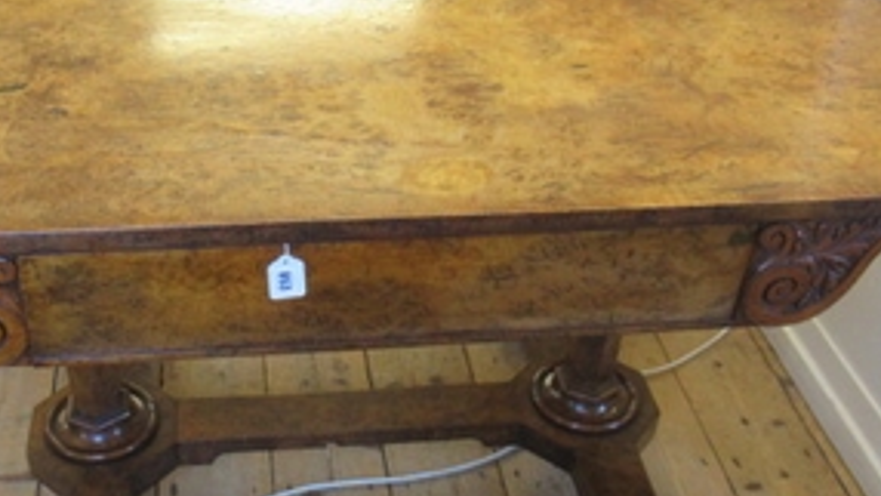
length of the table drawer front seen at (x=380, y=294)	0.66 metres
